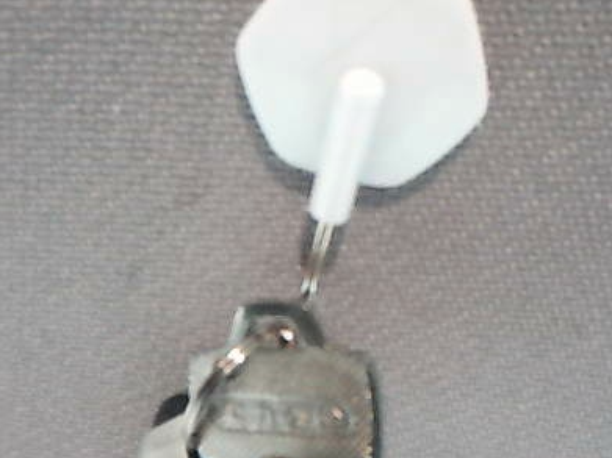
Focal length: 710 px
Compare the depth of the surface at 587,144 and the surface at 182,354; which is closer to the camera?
The surface at 587,144
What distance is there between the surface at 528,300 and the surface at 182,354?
About 5.9 cm
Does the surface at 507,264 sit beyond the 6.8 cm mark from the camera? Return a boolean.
True
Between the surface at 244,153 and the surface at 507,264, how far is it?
About 4.2 cm
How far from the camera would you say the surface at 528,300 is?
About 10.9 cm
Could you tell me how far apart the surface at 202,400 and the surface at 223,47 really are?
About 5.1 cm
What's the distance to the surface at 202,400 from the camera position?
About 10.6 cm
